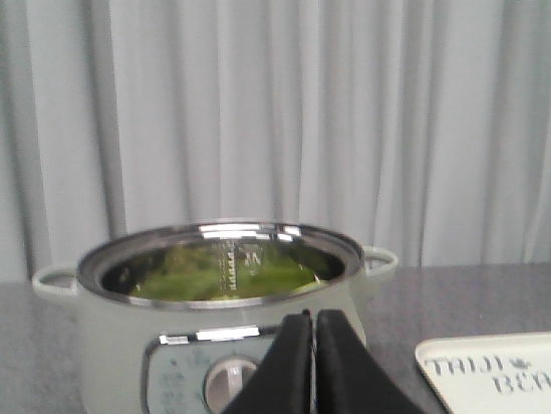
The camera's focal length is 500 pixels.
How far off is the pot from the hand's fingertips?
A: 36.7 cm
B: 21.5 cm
B
